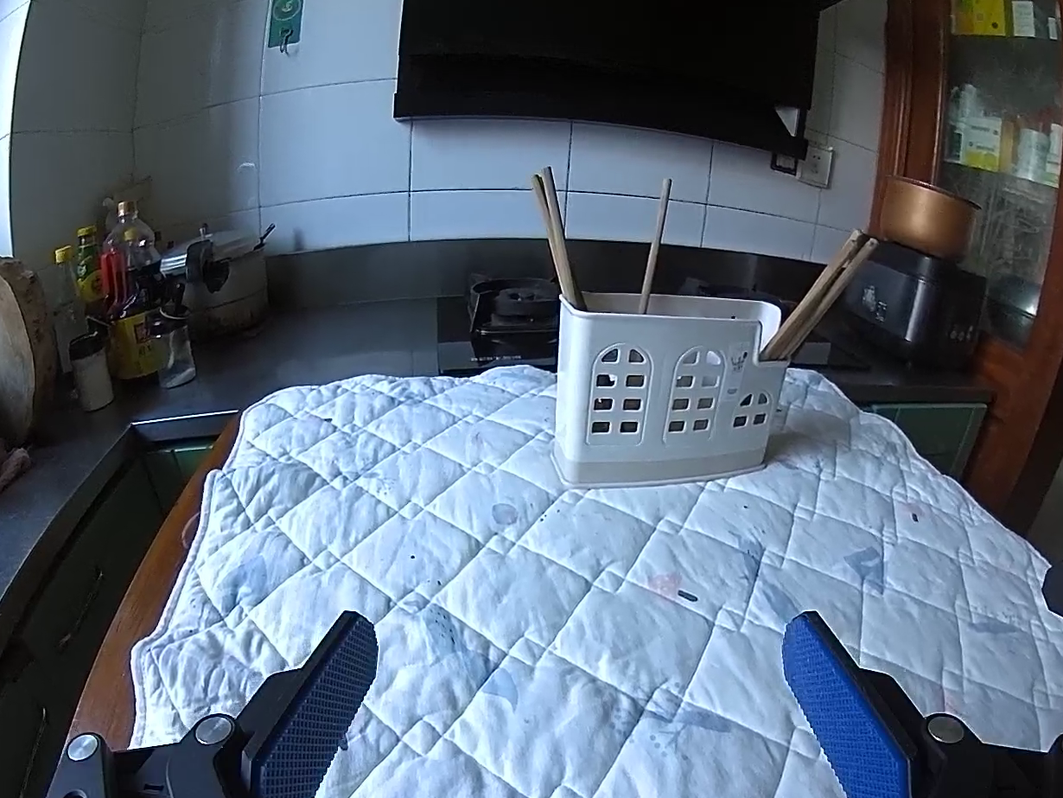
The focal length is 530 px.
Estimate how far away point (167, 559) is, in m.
0.31
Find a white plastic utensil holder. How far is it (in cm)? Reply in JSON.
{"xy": [665, 395], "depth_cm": 39.8}
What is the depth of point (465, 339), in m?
0.79
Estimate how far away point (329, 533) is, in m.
0.35
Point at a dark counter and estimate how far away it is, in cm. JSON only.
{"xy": [298, 343], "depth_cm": 76.5}
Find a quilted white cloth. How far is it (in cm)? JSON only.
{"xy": [575, 689], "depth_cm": 26.0}
